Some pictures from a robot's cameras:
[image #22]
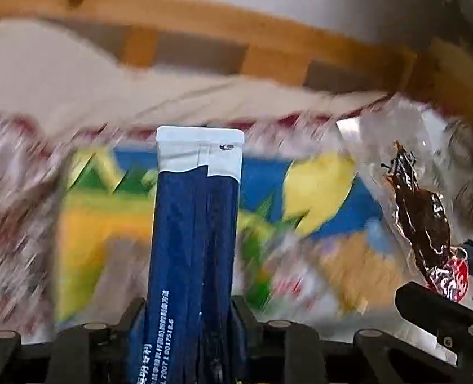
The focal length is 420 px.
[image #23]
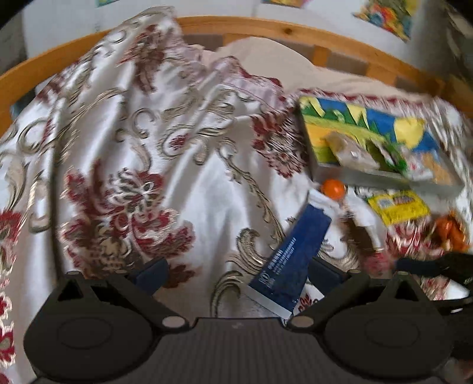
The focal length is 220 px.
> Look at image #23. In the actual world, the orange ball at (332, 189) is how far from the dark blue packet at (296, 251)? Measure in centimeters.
It's about 12.2cm.
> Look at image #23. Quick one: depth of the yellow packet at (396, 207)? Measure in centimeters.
Around 25.3cm.
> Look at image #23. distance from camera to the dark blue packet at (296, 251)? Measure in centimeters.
Looks like 20.6cm.
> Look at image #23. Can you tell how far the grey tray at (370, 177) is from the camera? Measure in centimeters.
The camera is 28.2cm from the grey tray at (370, 177).
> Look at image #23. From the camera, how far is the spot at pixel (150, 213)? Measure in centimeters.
It's about 20.6cm away.
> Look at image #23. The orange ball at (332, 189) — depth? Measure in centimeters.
Close to 27.9cm.
